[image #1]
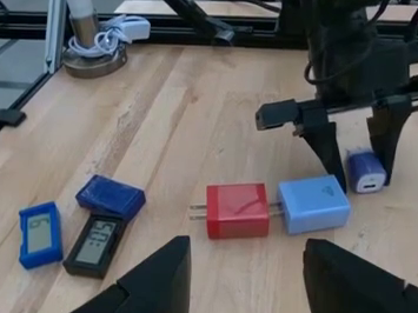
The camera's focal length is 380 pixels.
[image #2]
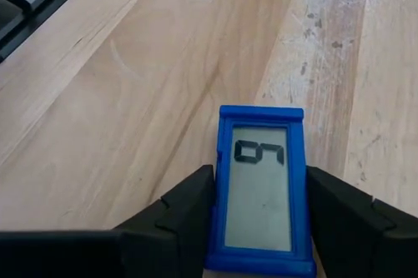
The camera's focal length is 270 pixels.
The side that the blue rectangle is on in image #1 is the left.
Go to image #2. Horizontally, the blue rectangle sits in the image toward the right.
